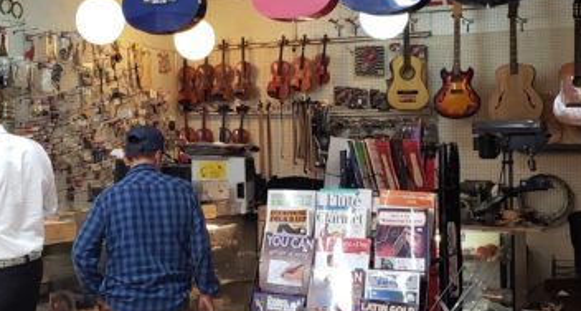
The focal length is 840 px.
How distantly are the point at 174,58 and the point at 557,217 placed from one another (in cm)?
407

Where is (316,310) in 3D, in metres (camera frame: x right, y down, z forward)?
(0.09, 0.58, 3.17)

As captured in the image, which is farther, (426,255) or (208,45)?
(208,45)

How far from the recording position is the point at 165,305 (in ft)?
12.2

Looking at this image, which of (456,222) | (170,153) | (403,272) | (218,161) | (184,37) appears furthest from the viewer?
(170,153)

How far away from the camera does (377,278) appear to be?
3.15 meters

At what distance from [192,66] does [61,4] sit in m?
1.93

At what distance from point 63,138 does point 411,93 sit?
3.10 metres

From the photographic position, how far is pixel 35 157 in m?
3.79

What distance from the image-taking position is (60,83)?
7.03m

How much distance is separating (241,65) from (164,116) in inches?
38.0

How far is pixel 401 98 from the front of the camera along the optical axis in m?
7.71

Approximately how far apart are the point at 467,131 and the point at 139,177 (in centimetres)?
465

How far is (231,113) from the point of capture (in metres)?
8.80

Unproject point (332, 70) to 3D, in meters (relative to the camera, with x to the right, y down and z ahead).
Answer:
(0.40, -0.83, 8.35)

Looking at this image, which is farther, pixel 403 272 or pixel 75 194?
pixel 75 194

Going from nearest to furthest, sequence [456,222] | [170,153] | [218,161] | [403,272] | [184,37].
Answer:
[403,272] < [456,222] < [218,161] < [184,37] < [170,153]

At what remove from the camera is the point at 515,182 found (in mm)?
7693

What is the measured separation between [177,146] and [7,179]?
4535mm

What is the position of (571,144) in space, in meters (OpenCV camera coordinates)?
(2.33, -0.09, 7.33)

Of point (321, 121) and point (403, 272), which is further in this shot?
point (321, 121)

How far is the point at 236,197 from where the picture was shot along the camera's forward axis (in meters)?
5.81

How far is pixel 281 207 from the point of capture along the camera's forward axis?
11.1 feet
